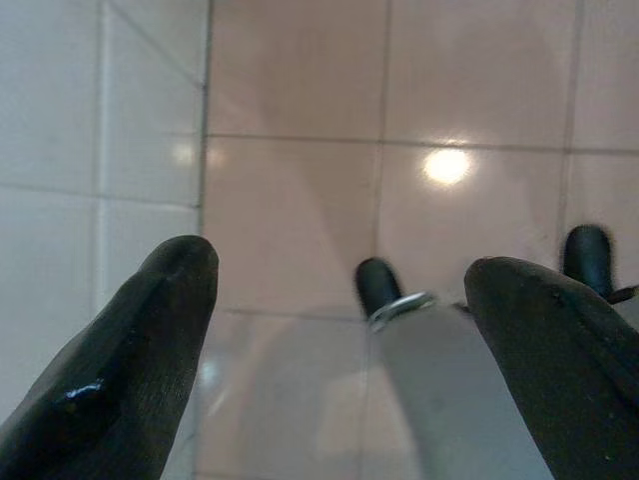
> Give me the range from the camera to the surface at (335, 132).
about 66.0 centimeters
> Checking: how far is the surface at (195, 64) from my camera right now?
about 63.5 centimeters
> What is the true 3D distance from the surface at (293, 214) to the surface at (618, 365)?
about 62.1 centimeters
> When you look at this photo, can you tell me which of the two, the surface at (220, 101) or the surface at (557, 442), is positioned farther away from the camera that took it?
the surface at (220, 101)
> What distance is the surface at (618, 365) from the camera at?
about 6.0 centimeters
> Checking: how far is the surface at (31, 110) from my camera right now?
about 32.6 centimeters
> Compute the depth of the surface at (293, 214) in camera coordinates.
about 67.1 centimeters
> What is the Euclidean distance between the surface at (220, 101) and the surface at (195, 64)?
about 6.7 centimeters
